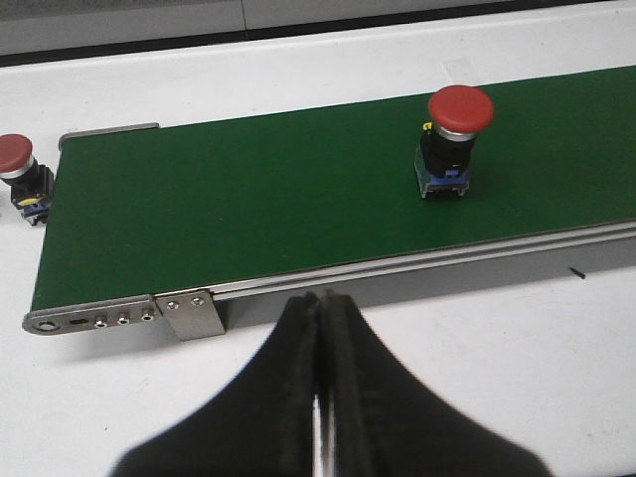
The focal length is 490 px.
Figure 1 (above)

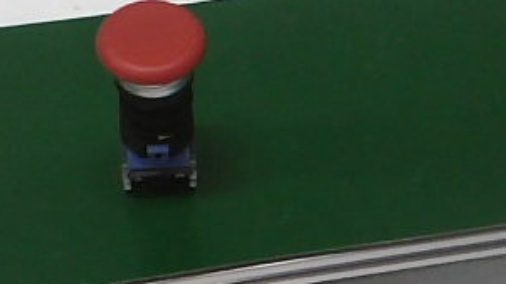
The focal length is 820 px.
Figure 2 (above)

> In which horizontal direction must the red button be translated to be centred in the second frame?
right
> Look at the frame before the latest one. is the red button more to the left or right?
right
